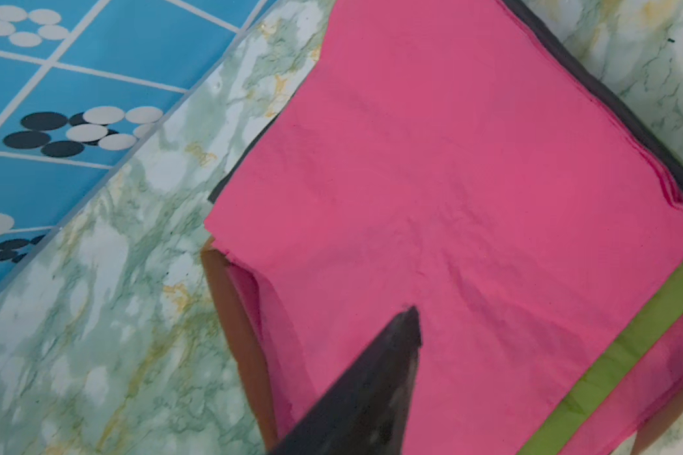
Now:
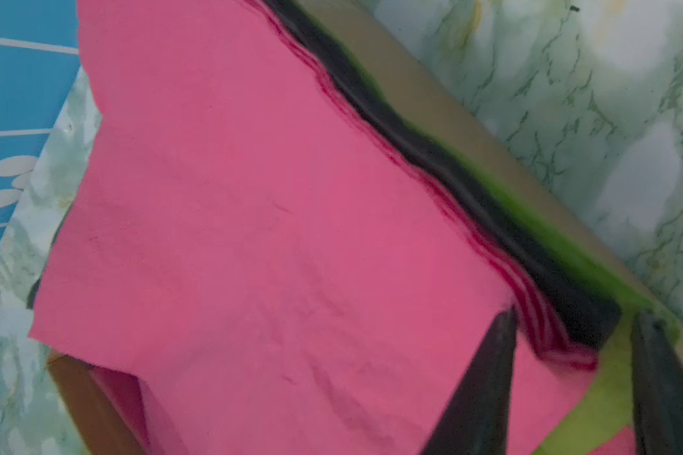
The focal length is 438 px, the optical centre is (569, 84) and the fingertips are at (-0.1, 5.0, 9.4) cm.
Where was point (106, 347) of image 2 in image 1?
[257, 242]
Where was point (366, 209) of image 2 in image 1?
[530, 136]
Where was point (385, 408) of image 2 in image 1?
[505, 297]
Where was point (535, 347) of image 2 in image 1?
[667, 199]
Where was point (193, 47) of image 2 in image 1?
[422, 16]
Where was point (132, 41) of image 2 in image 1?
[377, 7]
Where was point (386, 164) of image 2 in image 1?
[572, 92]
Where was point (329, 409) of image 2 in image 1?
[456, 295]
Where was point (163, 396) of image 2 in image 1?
[286, 296]
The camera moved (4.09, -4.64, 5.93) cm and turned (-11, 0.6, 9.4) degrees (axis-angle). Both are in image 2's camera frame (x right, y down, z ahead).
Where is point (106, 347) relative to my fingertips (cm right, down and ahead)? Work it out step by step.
Same point in image 1: (257, 242)
Lens distortion: small
With the camera's turn undone = (257, 242) rotated by (11, -0.6, -9.4) degrees = (290, 199)
Shift in x = 290 - 106 = 184 px
Pixels from centre = 290 - 569 = -279 px
Depth = (focal length * move right - pixels from centre * move ahead) / shift = (438 * 4.09 - (-279) * 5.93) / 184 = (1791.42 - (-1654.47)) / 184 = 3445.89 / 184 = 18.7 cm
Right of the camera ~ -19.9 cm
Down from the camera ~ 10.6 cm
Offset = (right, down, depth) - fingertips = (-19.9, 10.6, 18.7) - (-0.1, 5.0, 9.4) = (-19.8, 5.6, 9.3) cm
Between the fingers? no
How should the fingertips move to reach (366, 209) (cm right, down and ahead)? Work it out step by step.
Same point in image 1: (530, 136)
Lens distortion: small
With the camera's turn undone = (530, 136) rotated by (11, -0.6, -9.4) degrees = (528, 58)
Shift in x = 528 - 366 = 162 px
Pixels from centre = 528 - 569 = -41 px
Depth = (focal length * move right - pixels from centre * move ahead) / shift = (438 * 4.09 - (-41) * 5.93) / 162 = (1791.42 - (-243.13)) / 162 = 2034.55 / 162 = 12.6 cm
Right of the camera ~ -5.9 cm
Down from the camera ~ 3.4 cm
Offset = (right, down, depth) - fingertips = (-5.9, 3.4, 12.6) - (-0.1, 5.0, 9.4) = (-5.8, -1.6, 3.2) cm
Between the fingers? no
